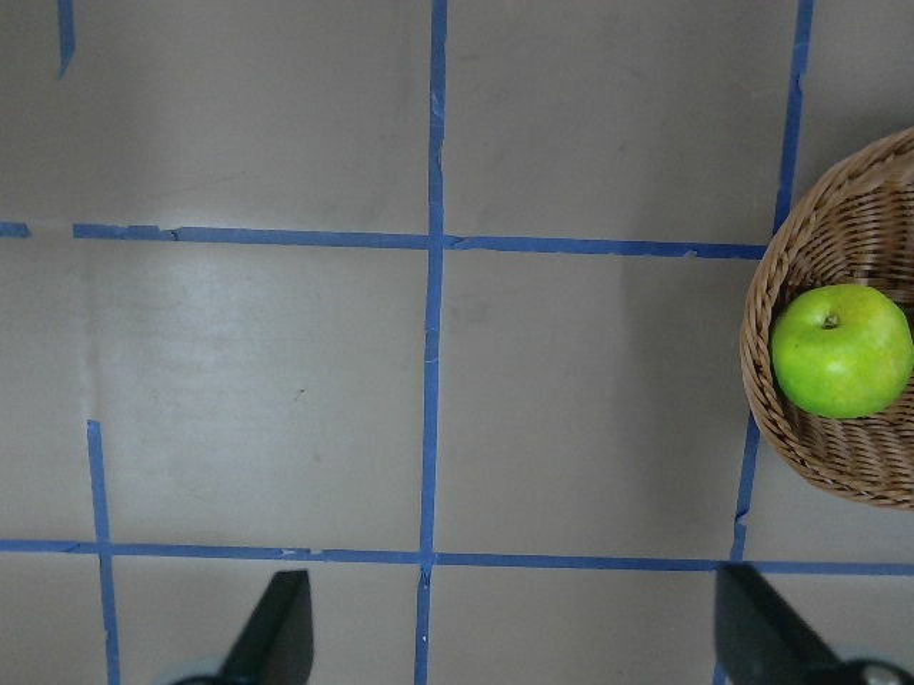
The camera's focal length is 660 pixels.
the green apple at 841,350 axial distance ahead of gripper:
24.3 cm
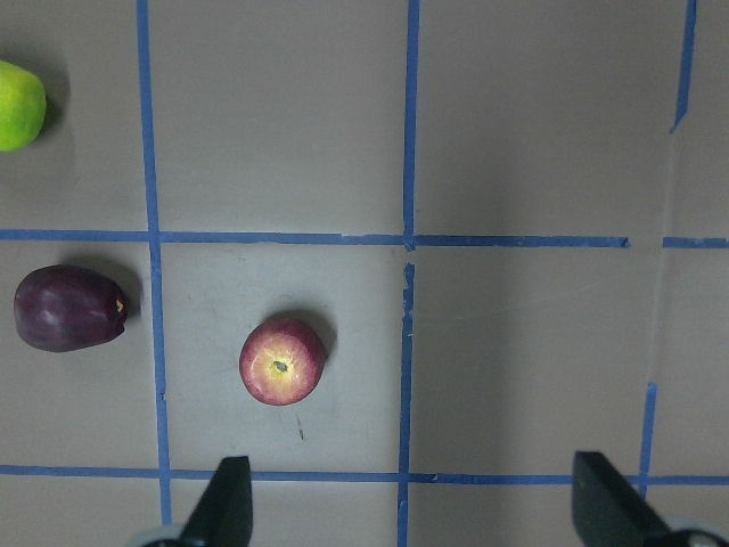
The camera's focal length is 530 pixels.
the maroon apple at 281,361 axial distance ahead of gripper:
28.8 cm
